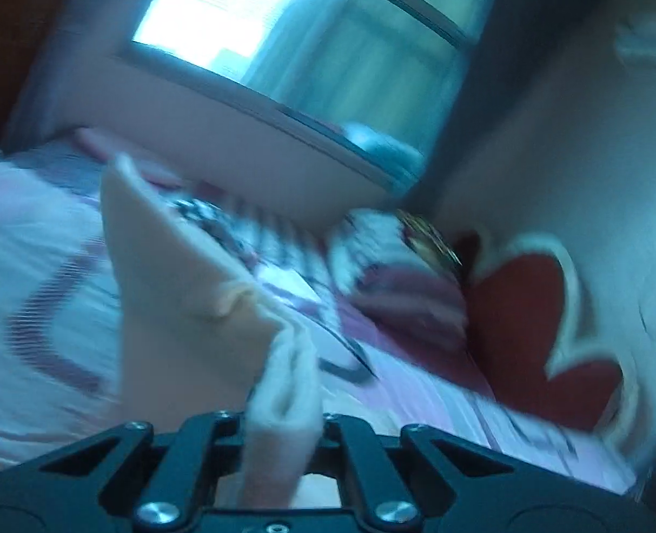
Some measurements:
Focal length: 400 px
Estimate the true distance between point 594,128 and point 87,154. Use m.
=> 2.246 meters
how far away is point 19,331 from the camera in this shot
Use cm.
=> 22.2 centimeters
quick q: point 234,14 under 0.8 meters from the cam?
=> no
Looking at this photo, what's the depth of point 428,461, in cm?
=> 7.9 centimeters
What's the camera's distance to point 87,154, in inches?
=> 52.6 inches
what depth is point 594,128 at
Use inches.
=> 61.3 inches
